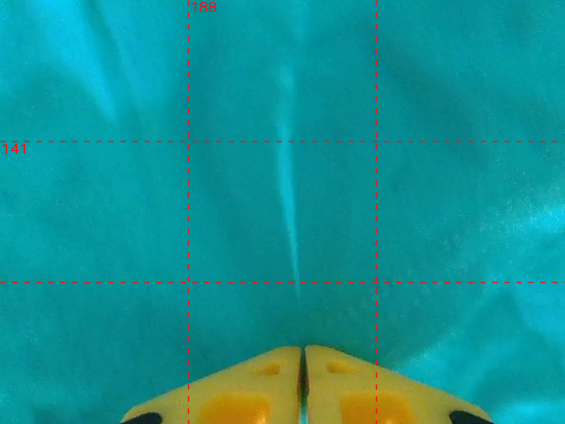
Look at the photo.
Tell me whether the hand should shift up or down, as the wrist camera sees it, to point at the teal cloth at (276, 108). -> Up.
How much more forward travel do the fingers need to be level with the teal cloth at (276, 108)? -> 0.019 m.
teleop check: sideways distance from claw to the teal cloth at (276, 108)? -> Left: 0.006 m.
